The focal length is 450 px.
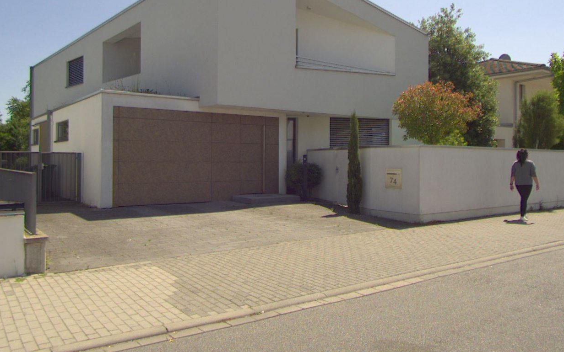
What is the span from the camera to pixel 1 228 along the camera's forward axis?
17.5ft

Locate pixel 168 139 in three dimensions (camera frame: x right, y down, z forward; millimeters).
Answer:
(-3122, -967, 12041)

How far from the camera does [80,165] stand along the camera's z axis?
12.1m

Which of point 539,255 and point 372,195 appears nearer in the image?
point 539,255

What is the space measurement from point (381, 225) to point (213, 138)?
17.9ft

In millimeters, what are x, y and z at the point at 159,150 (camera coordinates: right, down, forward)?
(-3334, -660, 11890)

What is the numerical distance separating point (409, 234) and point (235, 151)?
6.11m

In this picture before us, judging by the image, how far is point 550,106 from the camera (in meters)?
15.4

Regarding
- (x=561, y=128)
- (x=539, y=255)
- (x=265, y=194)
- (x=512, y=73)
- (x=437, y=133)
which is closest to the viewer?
(x=539, y=255)

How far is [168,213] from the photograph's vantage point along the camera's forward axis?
10.3 meters

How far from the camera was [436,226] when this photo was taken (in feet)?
32.5

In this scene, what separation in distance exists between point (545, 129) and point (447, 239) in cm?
898

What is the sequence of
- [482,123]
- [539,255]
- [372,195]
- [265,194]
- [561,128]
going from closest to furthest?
[539,255]
[372,195]
[265,194]
[561,128]
[482,123]

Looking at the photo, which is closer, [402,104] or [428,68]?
[402,104]

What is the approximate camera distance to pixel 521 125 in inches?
623

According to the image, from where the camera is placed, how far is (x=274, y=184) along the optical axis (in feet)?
47.6

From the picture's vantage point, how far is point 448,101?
13.8 metres

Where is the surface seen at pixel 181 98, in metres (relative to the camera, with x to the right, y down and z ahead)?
(-2.82, -2.07, 12.27)

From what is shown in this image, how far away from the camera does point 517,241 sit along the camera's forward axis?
8.76 meters

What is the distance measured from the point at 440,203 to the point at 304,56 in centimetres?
686

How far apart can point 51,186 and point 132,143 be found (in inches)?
106

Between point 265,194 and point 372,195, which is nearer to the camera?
point 372,195

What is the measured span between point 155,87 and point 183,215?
541 cm
